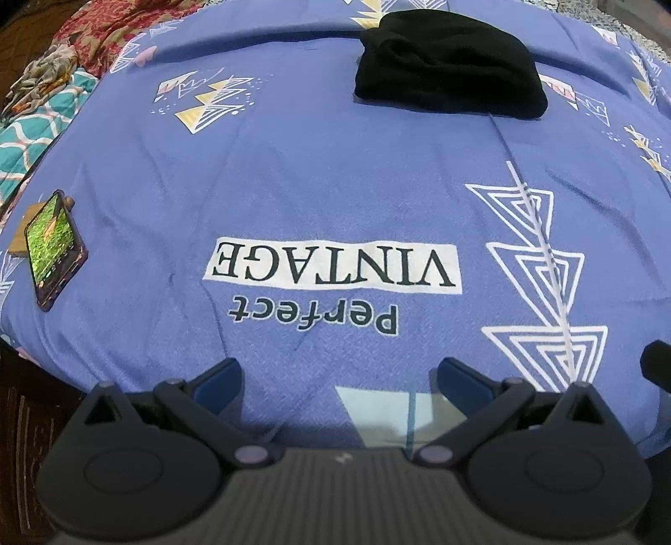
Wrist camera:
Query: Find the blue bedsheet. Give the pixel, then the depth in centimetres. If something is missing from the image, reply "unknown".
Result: (318, 176), 22.6 centimeters
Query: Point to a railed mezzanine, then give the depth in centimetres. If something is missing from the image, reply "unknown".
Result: unknown
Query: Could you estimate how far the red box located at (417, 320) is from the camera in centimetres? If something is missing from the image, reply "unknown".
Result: unknown
